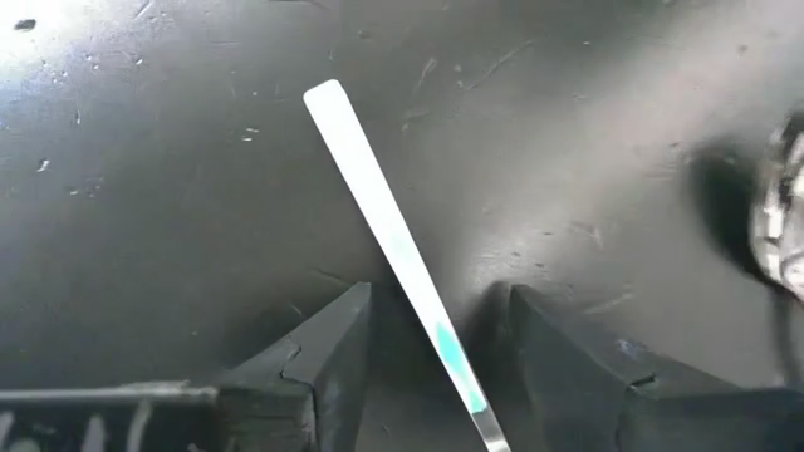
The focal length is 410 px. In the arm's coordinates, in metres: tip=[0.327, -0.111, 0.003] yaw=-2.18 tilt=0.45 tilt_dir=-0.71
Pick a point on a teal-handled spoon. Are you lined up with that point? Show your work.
Teal-handled spoon: at (391, 239)
Going straight down, the gripper lands at: (441, 299)
Error right in the picture ≈ -0.014 m
Error up in the picture ≈ 0.016 m
Picture right, in the arm's axes = (cos(yaw), sin(yaw)) = (cos(-2.18), sin(-2.18)) = (-0.572, -0.820)
Picture up, in the arm's axes = (-sin(yaw), cos(yaw)) = (0.820, -0.572)
Move = error right · picture right + error up · picture up = -0.014 · (-0.572, -0.820) + 0.016 · (0.820, -0.572) = (0.021, 0.002) m
New position = tip + move = (0.327, -0.111) + (0.021, 0.002) = (0.348, -0.109) m
Length of the move = √(0.021² + 0.002²) = 0.021 m
Lined up (within 0.02 m)? 0.021 ≥ 0.02, so no
